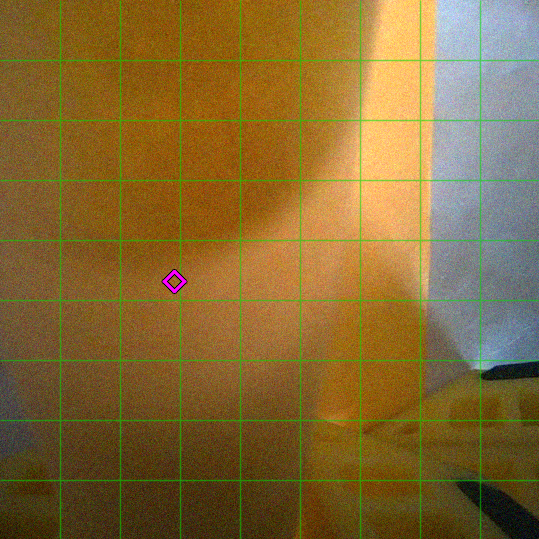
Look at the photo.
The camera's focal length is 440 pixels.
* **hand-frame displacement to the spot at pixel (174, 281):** Left: 0.2 inches, up: 1.8 inches, back: 0.7 inches.
